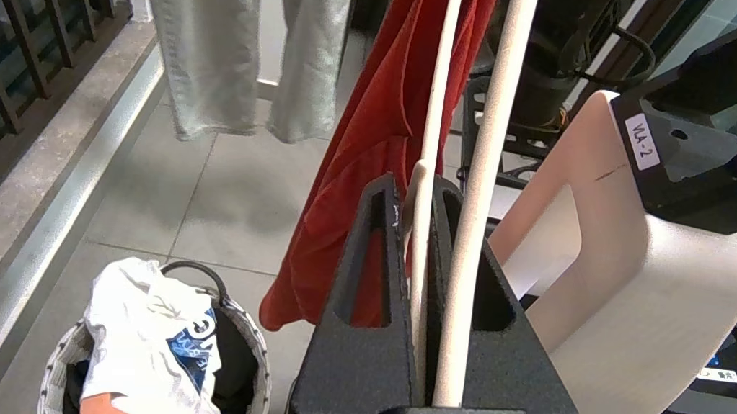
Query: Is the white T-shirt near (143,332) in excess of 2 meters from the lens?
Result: no
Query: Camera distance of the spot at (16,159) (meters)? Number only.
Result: 1.031
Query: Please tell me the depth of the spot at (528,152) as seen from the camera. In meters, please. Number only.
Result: 0.618
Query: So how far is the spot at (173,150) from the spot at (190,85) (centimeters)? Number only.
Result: 58.3
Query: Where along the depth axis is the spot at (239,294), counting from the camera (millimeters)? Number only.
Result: 1272
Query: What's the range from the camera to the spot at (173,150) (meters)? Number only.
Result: 1.504
